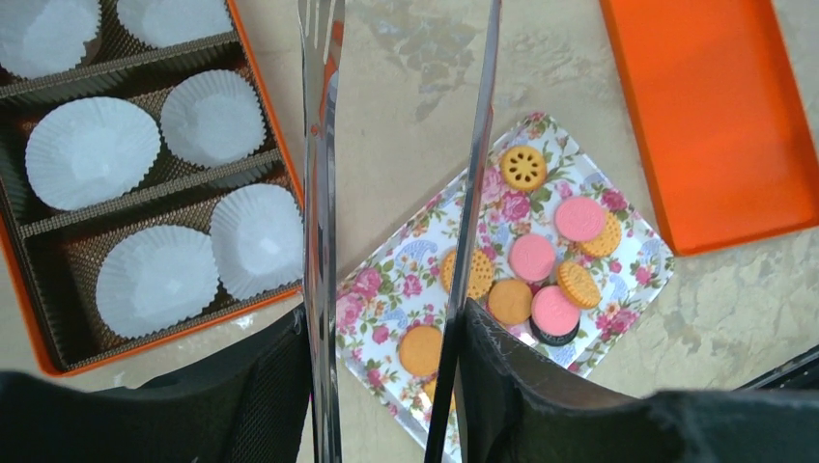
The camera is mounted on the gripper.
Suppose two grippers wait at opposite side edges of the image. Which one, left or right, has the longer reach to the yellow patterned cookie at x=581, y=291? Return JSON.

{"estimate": "left"}

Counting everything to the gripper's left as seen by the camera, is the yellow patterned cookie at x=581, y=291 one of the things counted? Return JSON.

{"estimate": "no"}

